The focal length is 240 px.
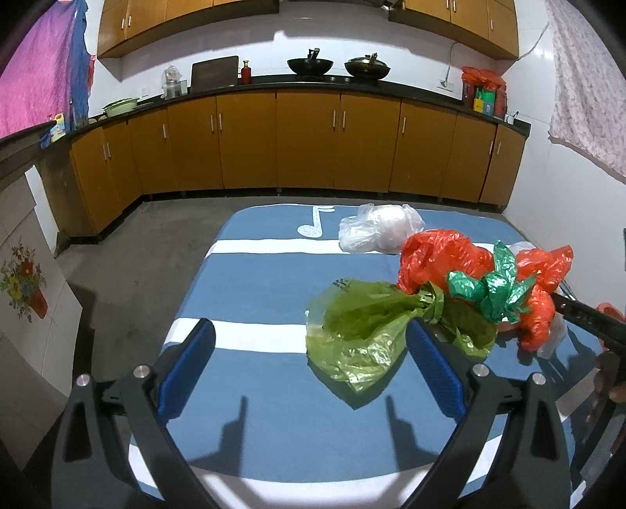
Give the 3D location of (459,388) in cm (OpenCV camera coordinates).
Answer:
(4.8, 4.3, 5.9)

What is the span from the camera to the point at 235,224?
13.57 inches

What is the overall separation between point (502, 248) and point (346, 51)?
198.1 centimetres

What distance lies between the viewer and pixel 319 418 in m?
0.139

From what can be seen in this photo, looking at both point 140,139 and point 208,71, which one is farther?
point 208,71

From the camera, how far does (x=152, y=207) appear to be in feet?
5.083

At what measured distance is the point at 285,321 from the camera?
0.685ft

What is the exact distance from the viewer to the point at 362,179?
59.20 inches

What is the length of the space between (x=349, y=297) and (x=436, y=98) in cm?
219.1

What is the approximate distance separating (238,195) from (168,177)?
1.859ft

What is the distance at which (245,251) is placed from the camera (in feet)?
0.953

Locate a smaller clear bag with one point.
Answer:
(375, 233)

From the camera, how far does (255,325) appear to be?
0.203 m

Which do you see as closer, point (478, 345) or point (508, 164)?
point (478, 345)

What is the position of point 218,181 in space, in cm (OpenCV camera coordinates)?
(-63.9, -51.2, 150.1)

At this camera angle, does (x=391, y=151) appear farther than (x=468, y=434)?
Yes

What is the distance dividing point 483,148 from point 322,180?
122.0 cm

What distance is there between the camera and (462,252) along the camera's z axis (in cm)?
19.6

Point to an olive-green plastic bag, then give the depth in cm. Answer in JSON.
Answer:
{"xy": [364, 333], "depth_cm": 16.5}
